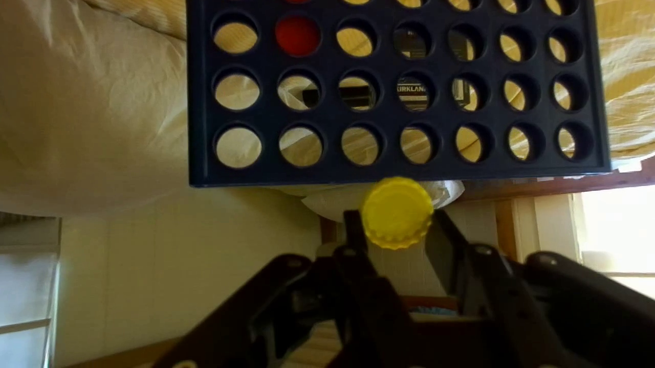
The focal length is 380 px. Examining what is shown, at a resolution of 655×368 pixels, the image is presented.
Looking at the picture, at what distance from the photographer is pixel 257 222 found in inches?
78.59

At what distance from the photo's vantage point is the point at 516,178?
229 millimetres

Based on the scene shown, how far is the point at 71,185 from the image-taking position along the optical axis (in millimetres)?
490

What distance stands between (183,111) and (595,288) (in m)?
0.481

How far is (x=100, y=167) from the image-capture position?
47.5 centimetres

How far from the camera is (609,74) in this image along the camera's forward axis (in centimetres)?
61.3

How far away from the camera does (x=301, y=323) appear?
0.119 meters

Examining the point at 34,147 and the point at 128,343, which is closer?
the point at 34,147

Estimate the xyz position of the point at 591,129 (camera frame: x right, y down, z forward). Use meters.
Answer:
(0.162, -0.036, 0.233)

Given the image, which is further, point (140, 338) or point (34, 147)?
point (140, 338)

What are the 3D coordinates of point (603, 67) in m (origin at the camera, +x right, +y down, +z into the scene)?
(0.424, -0.185, 0.583)

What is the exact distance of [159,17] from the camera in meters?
0.440

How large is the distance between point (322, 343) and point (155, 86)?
4.336ft

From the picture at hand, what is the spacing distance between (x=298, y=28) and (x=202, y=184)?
0.102m

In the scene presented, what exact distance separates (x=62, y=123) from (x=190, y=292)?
1.274 metres

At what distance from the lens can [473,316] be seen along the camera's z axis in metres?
0.109

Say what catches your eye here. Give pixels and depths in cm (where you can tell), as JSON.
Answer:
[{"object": "blue grid", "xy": [388, 92], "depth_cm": 21.6}, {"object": "dark box", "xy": [412, 89]}, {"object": "yellow circle", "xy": [397, 213], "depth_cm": 16.5}]

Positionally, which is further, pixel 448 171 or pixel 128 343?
pixel 128 343
